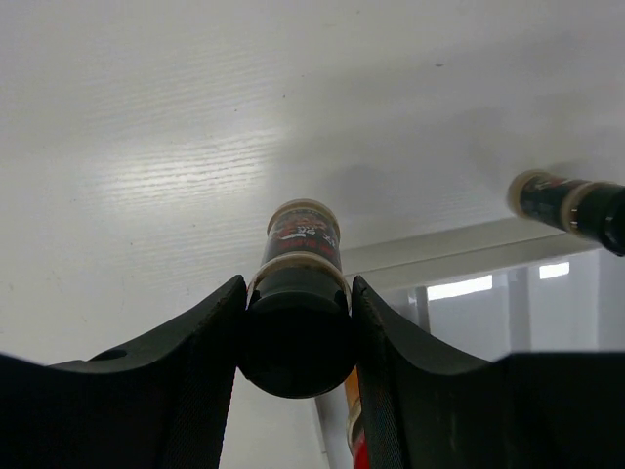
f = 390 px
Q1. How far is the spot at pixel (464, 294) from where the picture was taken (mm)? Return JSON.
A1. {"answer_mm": 327}

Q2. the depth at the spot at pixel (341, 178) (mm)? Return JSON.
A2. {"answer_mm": 302}

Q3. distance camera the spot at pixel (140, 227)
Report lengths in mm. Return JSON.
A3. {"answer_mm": 306}

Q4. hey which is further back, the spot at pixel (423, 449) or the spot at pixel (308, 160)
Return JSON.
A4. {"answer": "spot at pixel (308, 160)"}

